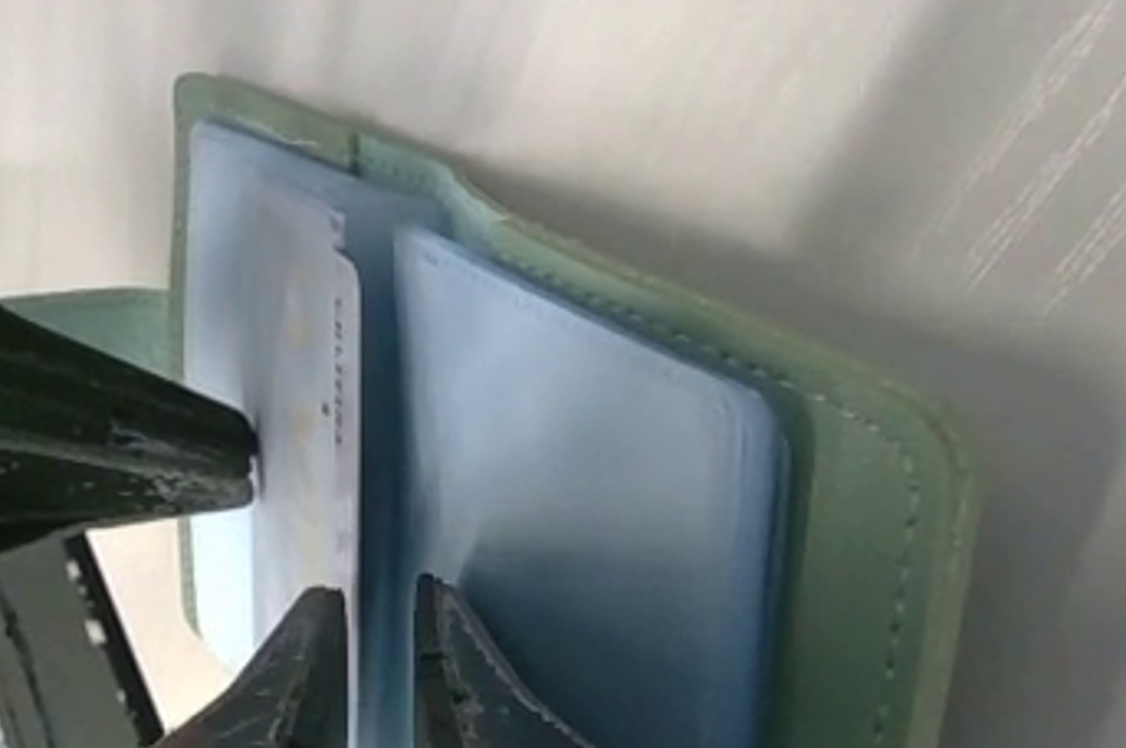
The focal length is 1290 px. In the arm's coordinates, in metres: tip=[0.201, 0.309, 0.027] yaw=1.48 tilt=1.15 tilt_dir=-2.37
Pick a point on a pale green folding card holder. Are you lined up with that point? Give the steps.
Pale green folding card holder: at (884, 477)
Going straight down, the gripper lands at: (490, 589)
Gap right in the image ≈ 0.059 m
Gap up in the image ≈ 0.029 m
Image right, in the arm's axes = (cos(yaw), sin(yaw)) = (cos(1.48), sin(1.48)) = (0.091, 0.996)
Image up, in the arm's axes = (-sin(yaw), cos(yaw)) = (-0.996, 0.091)
Move = gap right * image right + gap up * image up = 0.059 * (0.091, 0.996) + 0.029 * (-0.996, 0.091) = (-0.024, 0.061) m
Target = tip + move = (0.201, 0.309) + (-0.024, 0.061) = (0.177, 0.370) m
Length of the move = sqrt((-0.024)^2 + 0.061^2) = 0.066 m
Lined up (within 0.02 m)? 0.066 >= 0.02, so no
